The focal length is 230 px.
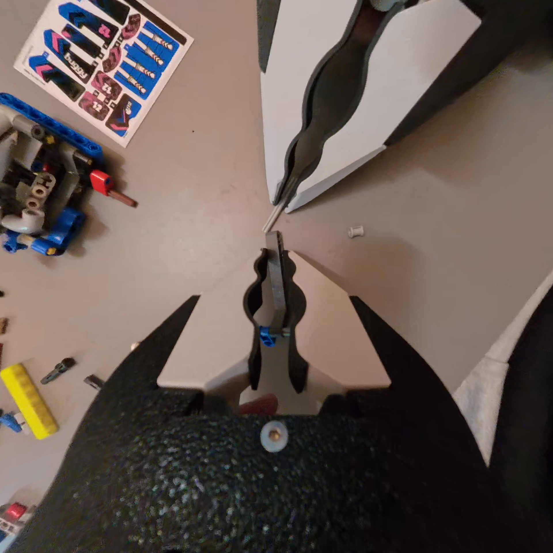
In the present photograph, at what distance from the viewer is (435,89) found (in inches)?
3.36

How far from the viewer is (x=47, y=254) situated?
0.456 feet

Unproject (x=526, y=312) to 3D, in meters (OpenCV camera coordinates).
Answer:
(0.197, 0.029, 0.184)

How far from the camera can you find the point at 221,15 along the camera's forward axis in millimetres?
142

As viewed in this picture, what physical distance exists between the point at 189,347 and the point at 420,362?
0.235 ft

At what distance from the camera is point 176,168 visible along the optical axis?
5.95 inches

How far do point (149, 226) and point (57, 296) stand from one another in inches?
3.21

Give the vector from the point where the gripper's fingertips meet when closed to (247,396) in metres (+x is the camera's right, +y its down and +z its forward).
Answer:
(-0.020, 0.098, 0.010)

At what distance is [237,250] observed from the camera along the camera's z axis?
0.508 feet

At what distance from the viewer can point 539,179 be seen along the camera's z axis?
5.76 inches

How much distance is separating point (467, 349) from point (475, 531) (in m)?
0.152

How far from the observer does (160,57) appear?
0.145 meters

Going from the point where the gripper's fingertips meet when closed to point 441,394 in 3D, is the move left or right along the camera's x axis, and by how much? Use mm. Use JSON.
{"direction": "right", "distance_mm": 44}

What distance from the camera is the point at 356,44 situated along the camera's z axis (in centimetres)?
14.2

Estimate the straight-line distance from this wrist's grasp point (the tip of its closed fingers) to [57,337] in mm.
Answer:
163

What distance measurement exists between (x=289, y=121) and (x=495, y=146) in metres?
0.138

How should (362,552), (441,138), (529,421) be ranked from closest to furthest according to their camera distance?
(362,552) < (441,138) < (529,421)

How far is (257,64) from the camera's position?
14.5cm

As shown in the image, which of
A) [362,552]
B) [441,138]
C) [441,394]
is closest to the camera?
[362,552]

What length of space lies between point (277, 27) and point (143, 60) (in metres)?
0.113

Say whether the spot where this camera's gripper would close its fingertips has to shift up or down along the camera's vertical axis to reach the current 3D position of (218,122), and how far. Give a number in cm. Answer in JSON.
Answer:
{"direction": "up", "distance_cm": 8.4}

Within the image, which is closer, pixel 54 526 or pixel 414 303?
pixel 54 526

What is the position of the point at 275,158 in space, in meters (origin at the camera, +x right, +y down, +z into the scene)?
(-0.001, -0.061, 0.119)

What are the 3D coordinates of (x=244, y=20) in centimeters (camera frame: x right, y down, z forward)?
(-2.0, -15.7, 14.2)

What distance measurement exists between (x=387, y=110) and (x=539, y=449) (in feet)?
0.832

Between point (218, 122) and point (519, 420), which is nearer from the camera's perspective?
point (218, 122)
